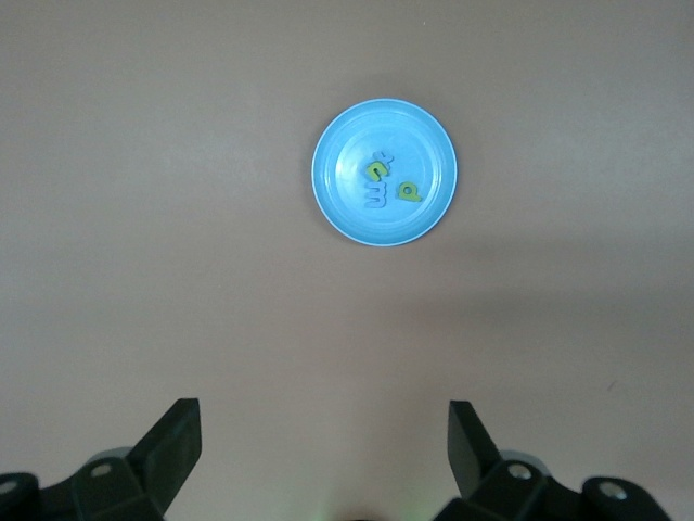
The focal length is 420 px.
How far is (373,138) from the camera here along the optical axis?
1.920 ft

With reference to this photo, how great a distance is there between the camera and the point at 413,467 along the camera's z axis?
67.7 centimetres

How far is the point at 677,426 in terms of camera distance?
2.120 ft

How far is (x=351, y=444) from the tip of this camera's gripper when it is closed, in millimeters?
558

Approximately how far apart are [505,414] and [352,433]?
0.242 m

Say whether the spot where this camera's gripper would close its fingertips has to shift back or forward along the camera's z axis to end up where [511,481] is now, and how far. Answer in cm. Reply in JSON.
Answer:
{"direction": "back", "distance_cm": 6.4}

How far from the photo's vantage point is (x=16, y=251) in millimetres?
639

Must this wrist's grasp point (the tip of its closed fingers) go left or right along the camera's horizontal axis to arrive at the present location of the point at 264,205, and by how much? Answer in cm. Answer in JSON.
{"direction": "left", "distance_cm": 11.6}

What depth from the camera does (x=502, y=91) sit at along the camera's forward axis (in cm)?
57.4

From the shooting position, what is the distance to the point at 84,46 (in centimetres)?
58.3

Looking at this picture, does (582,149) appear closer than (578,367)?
Yes

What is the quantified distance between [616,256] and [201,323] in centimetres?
62.8

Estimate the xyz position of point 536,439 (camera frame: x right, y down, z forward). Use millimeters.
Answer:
(294, 275, 659)

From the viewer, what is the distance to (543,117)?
1.895 feet

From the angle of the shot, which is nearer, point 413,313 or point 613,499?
point 613,499

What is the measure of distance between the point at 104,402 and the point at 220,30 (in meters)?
0.597

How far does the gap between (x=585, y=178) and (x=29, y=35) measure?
0.803 m

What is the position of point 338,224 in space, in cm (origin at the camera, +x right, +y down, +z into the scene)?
(-1.6, -5.8, 59.4)

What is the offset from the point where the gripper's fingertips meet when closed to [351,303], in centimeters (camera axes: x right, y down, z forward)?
(1.3, -0.5, 46.9)

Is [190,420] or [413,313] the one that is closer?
[190,420]

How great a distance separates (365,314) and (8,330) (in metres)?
0.569

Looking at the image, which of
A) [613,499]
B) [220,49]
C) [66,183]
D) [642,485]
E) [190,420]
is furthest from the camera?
[642,485]

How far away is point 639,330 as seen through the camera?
624 millimetres

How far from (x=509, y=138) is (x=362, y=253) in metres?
0.261

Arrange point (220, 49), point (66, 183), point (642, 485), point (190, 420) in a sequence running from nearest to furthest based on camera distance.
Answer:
point (190, 420)
point (220, 49)
point (66, 183)
point (642, 485)

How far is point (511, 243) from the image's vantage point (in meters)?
0.609

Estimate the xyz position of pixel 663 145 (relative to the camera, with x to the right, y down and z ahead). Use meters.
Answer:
(0.434, -0.165, 0.578)
